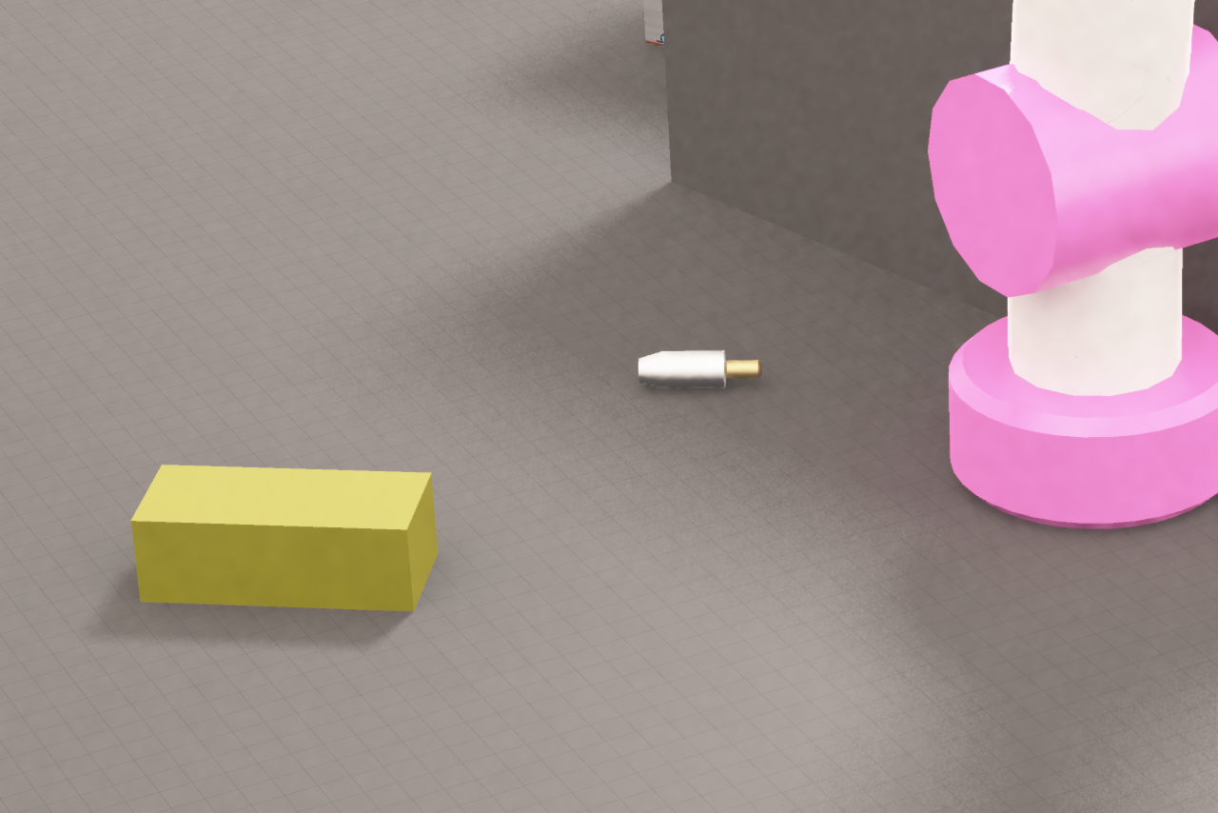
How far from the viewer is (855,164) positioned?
1350 millimetres

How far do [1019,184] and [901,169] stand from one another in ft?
0.58

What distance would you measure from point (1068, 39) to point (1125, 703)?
179mm

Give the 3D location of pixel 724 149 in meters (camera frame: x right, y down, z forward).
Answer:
(0.038, -0.084, 1.400)

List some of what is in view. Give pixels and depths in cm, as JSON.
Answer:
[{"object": "plug", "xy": [694, 369], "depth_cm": 128.1}]

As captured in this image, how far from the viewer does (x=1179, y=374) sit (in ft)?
3.94

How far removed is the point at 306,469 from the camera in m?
1.20

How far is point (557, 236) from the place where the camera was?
1.39 meters

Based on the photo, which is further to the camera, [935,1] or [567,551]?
[935,1]

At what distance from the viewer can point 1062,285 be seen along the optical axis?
1.18 meters

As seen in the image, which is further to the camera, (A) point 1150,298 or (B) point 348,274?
(B) point 348,274

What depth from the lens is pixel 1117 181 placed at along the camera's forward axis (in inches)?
45.39

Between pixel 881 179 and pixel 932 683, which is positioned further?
pixel 881 179

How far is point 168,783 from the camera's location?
3.613 ft

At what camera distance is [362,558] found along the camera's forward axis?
117.0 cm

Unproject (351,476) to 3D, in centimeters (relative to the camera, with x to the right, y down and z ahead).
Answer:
(-7.2, 2.0, 119.3)

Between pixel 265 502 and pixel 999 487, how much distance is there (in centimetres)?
20.6
